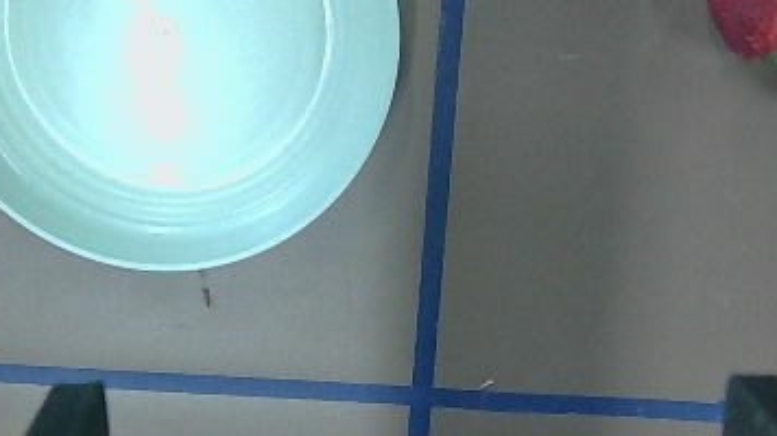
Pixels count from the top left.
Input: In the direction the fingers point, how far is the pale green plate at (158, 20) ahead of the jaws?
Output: Close to 0.280 meters.
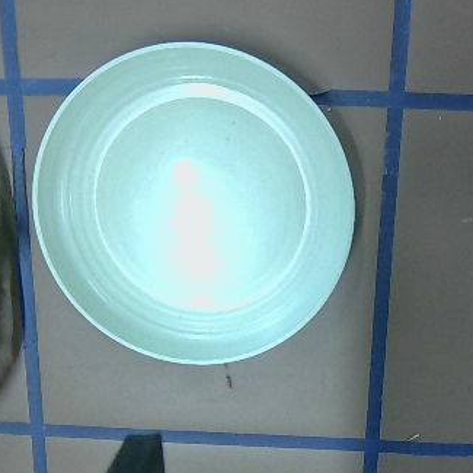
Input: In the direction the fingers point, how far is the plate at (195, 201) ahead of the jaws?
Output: Close to 0.284 meters.
